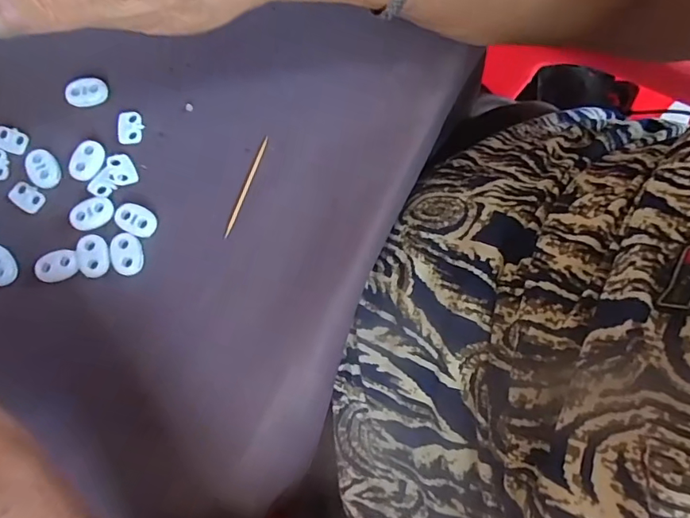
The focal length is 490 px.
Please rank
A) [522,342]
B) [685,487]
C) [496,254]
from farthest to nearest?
[496,254]
[522,342]
[685,487]

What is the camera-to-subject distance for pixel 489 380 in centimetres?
21.2

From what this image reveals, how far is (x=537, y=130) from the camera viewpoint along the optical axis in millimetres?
302

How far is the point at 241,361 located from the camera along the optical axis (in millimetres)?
237

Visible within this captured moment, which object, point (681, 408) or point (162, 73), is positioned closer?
point (681, 408)

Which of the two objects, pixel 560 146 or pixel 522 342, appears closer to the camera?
pixel 522 342

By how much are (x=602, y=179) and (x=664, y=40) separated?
118 millimetres

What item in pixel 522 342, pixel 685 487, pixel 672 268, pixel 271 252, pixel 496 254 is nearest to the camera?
pixel 685 487

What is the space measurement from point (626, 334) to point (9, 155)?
309mm

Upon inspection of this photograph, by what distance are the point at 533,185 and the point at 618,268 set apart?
80mm

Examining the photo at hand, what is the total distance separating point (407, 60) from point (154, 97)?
14.5 centimetres

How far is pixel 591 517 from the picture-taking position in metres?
0.15

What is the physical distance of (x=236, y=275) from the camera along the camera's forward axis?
0.25m

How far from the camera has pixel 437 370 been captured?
230mm

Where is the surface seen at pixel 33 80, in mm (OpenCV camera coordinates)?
(-174, -100, 271)

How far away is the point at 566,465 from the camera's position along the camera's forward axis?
0.16 metres

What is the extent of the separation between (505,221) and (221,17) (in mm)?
163

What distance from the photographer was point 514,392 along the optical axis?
0.635 feet

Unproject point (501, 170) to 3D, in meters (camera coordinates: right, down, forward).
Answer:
(0.085, -0.048, 0.263)

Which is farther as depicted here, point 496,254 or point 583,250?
point 496,254

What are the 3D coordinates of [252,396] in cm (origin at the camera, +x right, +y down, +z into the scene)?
(-4.5, 6.7, 23.7)

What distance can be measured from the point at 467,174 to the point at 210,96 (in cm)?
15.2

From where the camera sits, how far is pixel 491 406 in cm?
20.8
